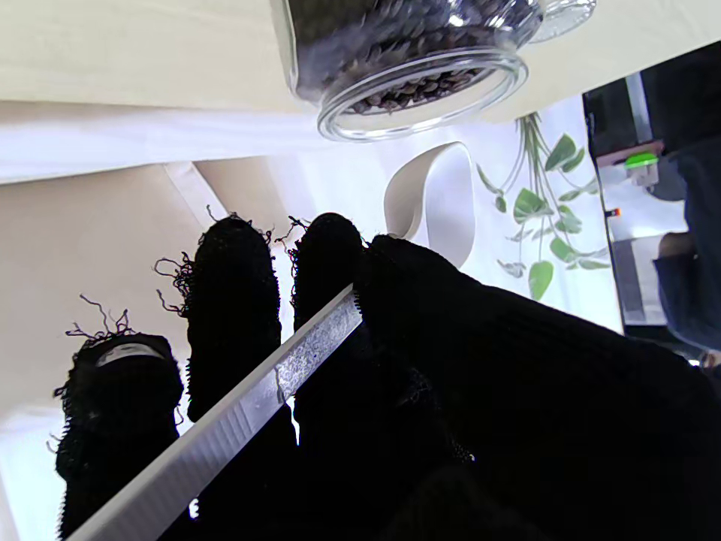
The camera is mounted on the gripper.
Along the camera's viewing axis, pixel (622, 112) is 246.7 centimetres out.
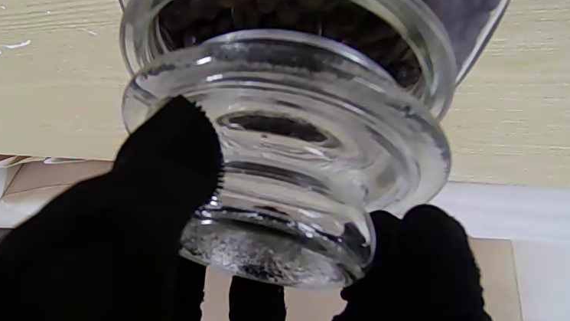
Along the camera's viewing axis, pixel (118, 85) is 40.6 centimetres out.
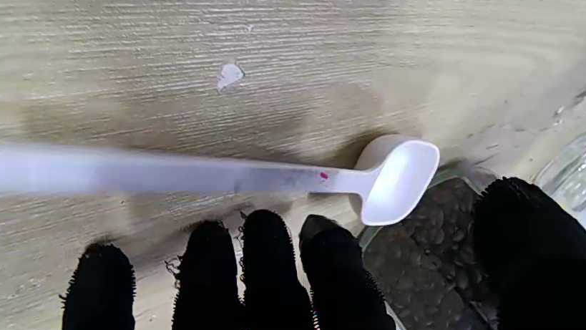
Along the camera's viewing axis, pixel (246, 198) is 16.4 centimetres out.
